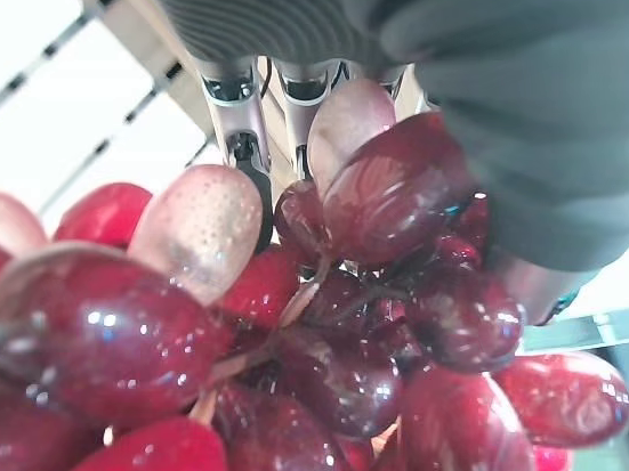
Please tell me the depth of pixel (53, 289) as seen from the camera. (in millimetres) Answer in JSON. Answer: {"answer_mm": 55}
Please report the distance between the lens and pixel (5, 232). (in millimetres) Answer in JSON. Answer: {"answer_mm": 69}
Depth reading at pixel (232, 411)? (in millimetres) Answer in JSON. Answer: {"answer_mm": 69}
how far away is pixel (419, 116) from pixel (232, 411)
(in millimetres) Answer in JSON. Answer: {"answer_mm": 69}
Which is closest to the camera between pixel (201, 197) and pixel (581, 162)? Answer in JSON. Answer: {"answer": "pixel (581, 162)"}
